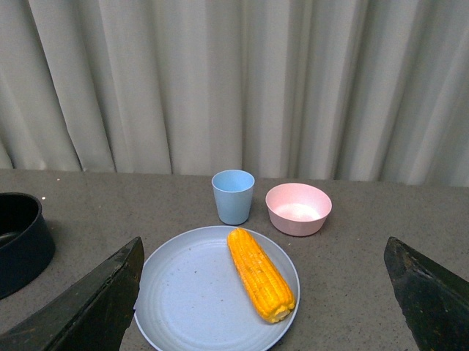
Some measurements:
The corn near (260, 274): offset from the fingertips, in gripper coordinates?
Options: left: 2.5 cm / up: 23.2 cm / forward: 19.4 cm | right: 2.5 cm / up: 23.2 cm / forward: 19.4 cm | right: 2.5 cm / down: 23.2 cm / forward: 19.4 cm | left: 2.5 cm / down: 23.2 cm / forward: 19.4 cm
right: 2.5 cm / down: 23.2 cm / forward: 19.4 cm
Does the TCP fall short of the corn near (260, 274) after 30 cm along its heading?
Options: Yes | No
No
